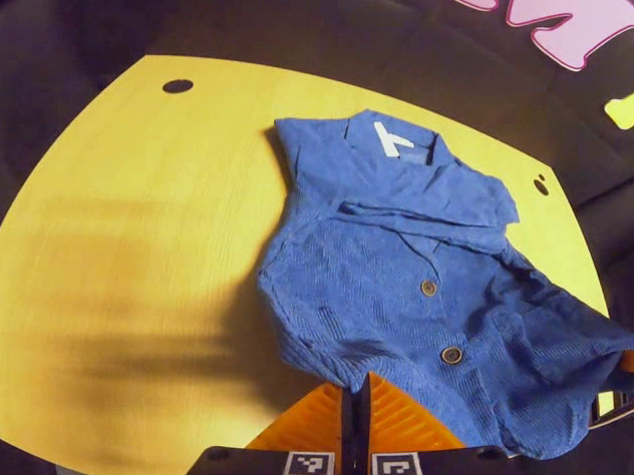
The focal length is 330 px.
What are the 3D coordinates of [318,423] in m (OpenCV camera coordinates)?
(-0.001, 0.073, 0.094)

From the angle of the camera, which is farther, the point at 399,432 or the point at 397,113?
the point at 397,113

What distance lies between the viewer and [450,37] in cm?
42.3

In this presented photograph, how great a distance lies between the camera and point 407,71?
524mm

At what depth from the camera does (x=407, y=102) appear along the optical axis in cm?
59.8

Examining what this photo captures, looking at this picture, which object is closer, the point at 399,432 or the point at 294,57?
the point at 399,432

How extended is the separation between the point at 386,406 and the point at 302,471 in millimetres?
51

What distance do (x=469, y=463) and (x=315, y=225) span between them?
30.7 cm

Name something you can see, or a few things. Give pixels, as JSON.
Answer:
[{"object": "blue buttoned shirt", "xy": [414, 291]}, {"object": "yellow wooden table", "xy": [113, 301]}, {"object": "black cloth wall", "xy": [274, 10]}]

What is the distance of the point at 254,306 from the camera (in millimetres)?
304

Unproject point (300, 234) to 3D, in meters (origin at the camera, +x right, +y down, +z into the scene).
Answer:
(-0.018, -0.003, 0.336)

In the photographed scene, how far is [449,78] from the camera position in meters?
0.524

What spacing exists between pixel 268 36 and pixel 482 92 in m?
0.433

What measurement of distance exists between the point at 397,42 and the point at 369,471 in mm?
627

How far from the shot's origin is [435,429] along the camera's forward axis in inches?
3.24

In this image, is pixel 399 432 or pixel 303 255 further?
pixel 303 255

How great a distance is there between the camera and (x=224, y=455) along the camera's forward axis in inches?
2.73

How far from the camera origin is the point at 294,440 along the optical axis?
0.083 meters
